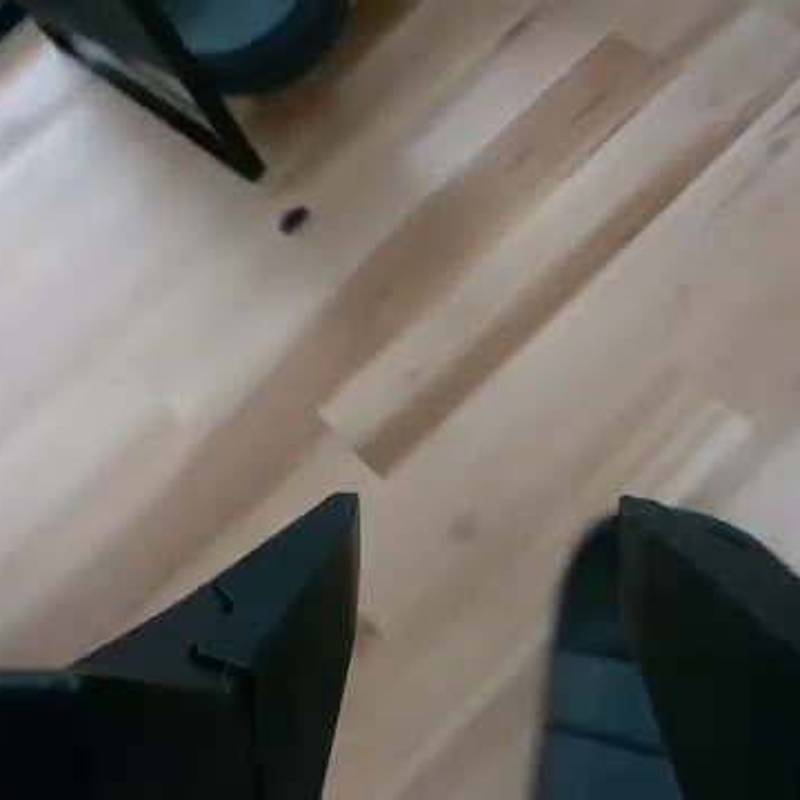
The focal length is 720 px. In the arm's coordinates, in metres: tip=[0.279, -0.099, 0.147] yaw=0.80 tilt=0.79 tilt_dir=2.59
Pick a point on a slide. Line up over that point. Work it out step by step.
Slide: at (594, 681)
Spot straight below the gripper: (563, 639)
Gap right in the image ≈ 0.009 m
Gap up in the image ≈ -0.014 m
Image right, in the arm's axes = (cos(yaw), sin(yaw)) = (cos(0.80), sin(0.80)) = (0.697, 0.717)
Image up, in the arm's axes = (-sin(yaw), cos(yaw)) = (-0.717, 0.697)
Move = gap right · image right + gap up · image up = 0.009 · (0.697, 0.717) + (-0.014) · (-0.717, 0.697) = (0.016, -0.003) m
Target = tip + move = (0.279, -0.099) + (0.016, -0.003) = (0.295, -0.102) m
Distance to move = √(0.016² + (-0.003)²) = 0.016 m
Lined up before moving (within 0.02 m)? 0.016 < 0.02, so yes
